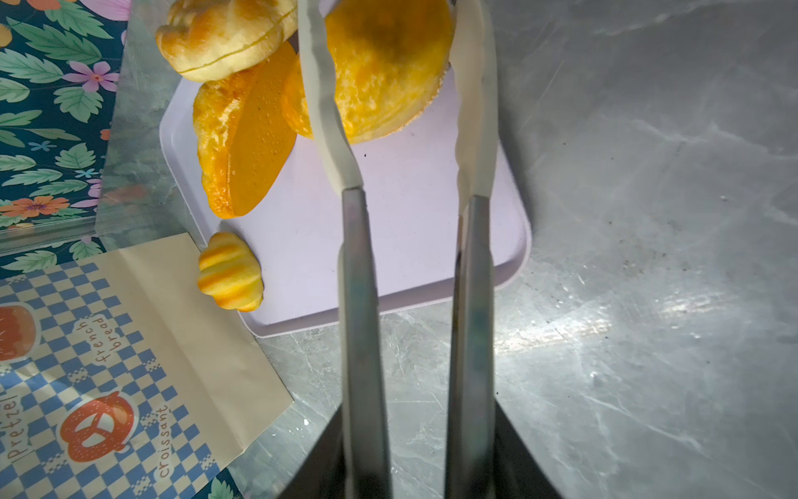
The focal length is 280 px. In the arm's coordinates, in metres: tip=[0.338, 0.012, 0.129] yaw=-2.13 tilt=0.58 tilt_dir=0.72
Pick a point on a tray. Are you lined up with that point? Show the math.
Tray: pixel (289, 231)
Going straight down, the gripper lands at: (500, 282)
Gap right in the picture: about -0.215 m
Gap up in the picture: about 0.000 m
Picture right, in the arm's axes = (cos(yaw), sin(yaw)) = (cos(-2.13), sin(-2.13)) = (-0.531, -0.848)
Picture up, in the arm's axes = (-sin(yaw), cos(yaw)) = (0.848, -0.531)
Move = gap right * picture right + gap up * picture up = -0.215 * (-0.531, -0.848) + 0.000 * (0.848, -0.531) = (0.114, 0.182) m
Target = tip + move = (0.338, 0.012) + (0.114, 0.182) = (0.452, 0.194) m
Length of the move = sqrt(0.114^2 + 0.182^2) = 0.215 m
Lined up (within 0.02 m)? 0.215 >= 0.02, so no
